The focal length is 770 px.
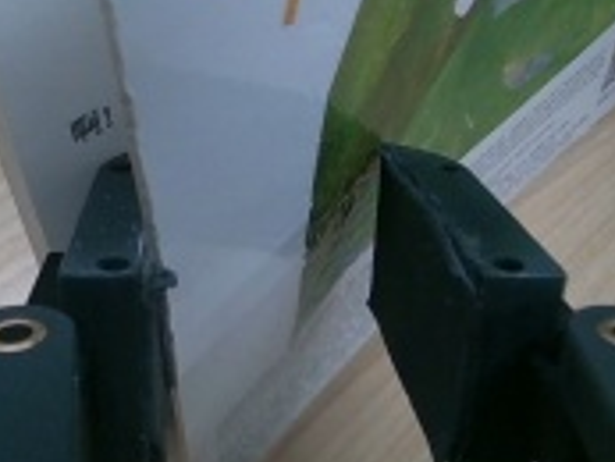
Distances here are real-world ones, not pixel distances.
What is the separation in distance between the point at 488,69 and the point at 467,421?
0.194ft

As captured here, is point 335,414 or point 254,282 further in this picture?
point 335,414

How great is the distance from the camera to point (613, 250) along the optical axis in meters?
0.167

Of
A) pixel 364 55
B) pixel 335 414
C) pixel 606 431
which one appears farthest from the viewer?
pixel 335 414

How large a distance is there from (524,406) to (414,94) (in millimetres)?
42

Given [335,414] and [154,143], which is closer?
[154,143]

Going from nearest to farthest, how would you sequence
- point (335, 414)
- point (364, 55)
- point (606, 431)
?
point (606, 431)
point (364, 55)
point (335, 414)

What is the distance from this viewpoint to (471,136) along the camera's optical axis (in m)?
0.125

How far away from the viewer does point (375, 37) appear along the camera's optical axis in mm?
84

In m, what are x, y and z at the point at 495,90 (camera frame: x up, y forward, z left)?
(0.022, 0.123, -0.029)

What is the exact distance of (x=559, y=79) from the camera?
15.2cm

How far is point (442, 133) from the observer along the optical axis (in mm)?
112

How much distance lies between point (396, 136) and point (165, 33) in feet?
0.146

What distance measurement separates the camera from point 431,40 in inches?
3.72

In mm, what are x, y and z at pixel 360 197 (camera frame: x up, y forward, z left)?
(4, 98, -6)

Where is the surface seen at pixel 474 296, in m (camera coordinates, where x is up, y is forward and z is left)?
(-0.006, 0.071, -0.014)

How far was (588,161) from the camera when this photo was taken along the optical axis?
181 mm

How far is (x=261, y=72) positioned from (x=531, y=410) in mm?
38

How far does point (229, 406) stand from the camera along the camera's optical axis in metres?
0.099

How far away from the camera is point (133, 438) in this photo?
0.075 metres

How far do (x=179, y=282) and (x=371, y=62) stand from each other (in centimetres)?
3.2

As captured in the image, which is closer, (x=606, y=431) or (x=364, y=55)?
(x=606, y=431)
